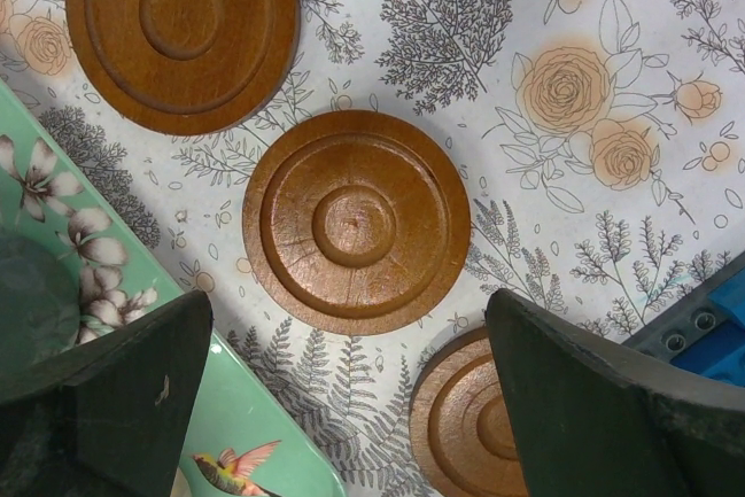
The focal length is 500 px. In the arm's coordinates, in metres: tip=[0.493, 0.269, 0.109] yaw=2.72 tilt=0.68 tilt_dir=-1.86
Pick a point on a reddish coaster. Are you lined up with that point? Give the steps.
Reddish coaster: at (355, 223)
Spot straight below the gripper: (372, 236)
Gap right in the picture ≈ -0.008 m
Gap up in the picture ≈ 0.006 m
Picture right, in the arm's axes = (cos(yaw), sin(yaw)) = (cos(2.72), sin(2.72)) = (-0.912, 0.409)
Picture up, in the arm's axes = (-sin(yaw), cos(yaw)) = (-0.409, -0.912)
Move = gap right × picture right + gap up × picture up = -0.008 × (-0.912, 0.409) + 0.006 × (-0.409, -0.912) = (0.005, -0.009) m
Goal = tip + move = (0.493, 0.269) + (0.005, -0.009) = (0.498, 0.260) m
Distance to move = √(0.005² + (-0.009)²) = 0.010 m
Lined up (within 0.02 m)? 0.010 < 0.02, so yes
